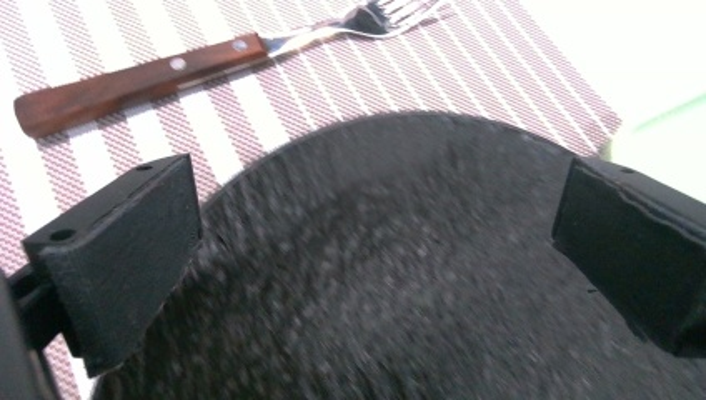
Operator: What's the distance from my viewpoint to the placemat at 500,75, in millimetres? A rough figure will do. Say it as you would aloud.
Robot: one hundred seventy-eight millimetres
Operator: the depth at the surface at 465,99, in millimetres? A rough figure will do. Say it as you would aloud.
Robot: one hundred seventy millimetres
Operator: Say the depth of the fork at 207,64. Answer in millimetres. A rough figure will do. Say it as you would aloud.
Robot: one hundred forty-nine millimetres
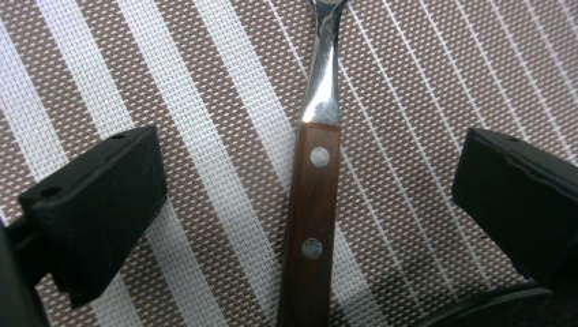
Operator: What's the distance from my viewpoint to the brown-and-white striped placemat at 206,102, in millimetres? A rough figure will do. Say it as you would aloud.
Robot: ninety-three millimetres
Operator: the depth at the riveted wooden handle at 310,205, in millimetres? A rough figure will do. Say it as you would aloud.
Robot: seventy-eight millimetres
Operator: Say the depth of the surface at 87,55. Answer in millimetres. A rough figure will do. Say it as you would aloud.
Robot: ninety millimetres
